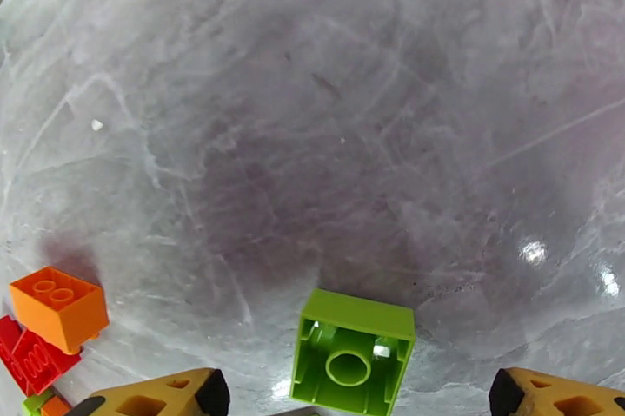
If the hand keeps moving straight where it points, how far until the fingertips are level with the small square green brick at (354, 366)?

around 0.011 meters

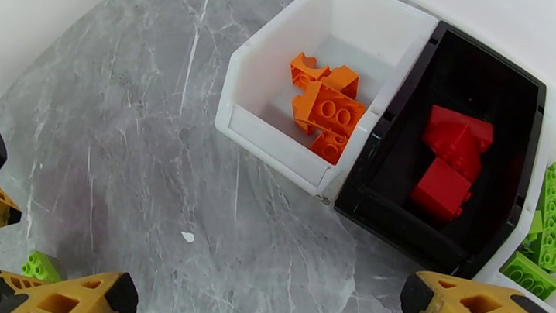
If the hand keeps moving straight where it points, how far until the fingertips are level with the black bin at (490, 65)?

around 0.169 meters

